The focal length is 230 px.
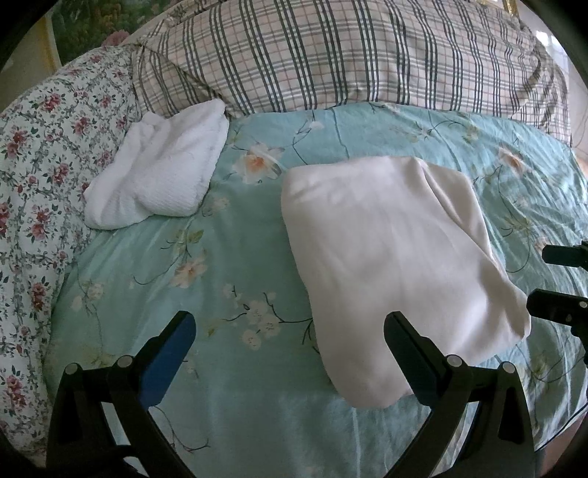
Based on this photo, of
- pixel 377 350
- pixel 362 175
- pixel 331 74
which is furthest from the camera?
pixel 331 74

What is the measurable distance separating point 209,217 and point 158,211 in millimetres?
119

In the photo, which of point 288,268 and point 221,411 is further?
point 288,268

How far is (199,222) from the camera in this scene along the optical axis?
1.177ft

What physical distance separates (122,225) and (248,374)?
0.399 m

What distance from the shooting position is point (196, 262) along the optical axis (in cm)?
31.1

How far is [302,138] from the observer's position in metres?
0.436

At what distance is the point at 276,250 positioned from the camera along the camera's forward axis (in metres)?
0.296

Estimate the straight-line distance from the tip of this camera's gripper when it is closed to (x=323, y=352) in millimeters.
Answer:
73

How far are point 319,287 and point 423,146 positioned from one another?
0.383 metres

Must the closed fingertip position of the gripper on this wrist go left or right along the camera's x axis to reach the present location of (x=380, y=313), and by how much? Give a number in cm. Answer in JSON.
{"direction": "right", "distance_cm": 7.2}

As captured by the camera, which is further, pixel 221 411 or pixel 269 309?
pixel 269 309

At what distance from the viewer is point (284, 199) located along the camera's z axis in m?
0.279

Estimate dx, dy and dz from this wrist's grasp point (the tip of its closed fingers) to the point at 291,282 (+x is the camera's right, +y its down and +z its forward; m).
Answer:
(0.003, 0.009, 0.134)

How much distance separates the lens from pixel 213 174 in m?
0.442

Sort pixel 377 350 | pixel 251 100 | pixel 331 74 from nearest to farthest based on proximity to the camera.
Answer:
1. pixel 377 350
2. pixel 331 74
3. pixel 251 100

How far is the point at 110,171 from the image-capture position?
39.0 centimetres

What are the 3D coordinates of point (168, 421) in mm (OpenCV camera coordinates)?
(-137, 198, 170)

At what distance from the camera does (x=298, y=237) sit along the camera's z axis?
0.240 metres

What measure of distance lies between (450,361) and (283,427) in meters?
0.176

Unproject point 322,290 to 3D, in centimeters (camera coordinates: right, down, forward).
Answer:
(2.8, 3.8, 19.2)

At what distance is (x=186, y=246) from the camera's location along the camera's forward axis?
0.335 m

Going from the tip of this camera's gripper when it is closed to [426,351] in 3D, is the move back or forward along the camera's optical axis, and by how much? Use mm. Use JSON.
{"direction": "back", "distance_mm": 60}

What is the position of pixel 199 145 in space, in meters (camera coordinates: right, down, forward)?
(-0.186, -0.206, 0.408)

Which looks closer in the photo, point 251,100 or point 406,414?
point 406,414

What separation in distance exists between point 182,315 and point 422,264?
0.678 ft

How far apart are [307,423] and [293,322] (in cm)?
11.0
